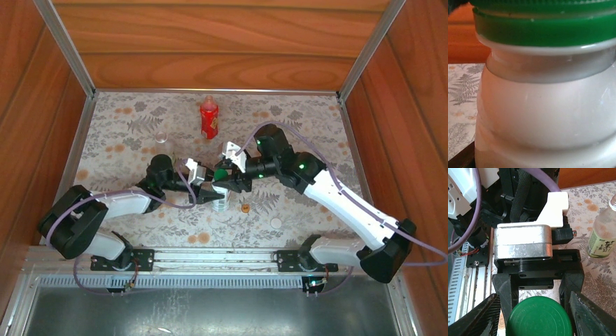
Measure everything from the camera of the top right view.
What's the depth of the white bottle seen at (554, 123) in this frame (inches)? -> 2.1
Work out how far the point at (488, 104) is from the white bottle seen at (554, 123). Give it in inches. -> 0.9
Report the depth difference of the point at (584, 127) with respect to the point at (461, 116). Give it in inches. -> -14.6
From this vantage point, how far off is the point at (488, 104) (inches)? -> 2.5
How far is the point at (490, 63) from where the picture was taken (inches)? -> 2.5
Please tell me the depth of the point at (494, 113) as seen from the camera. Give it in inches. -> 2.4
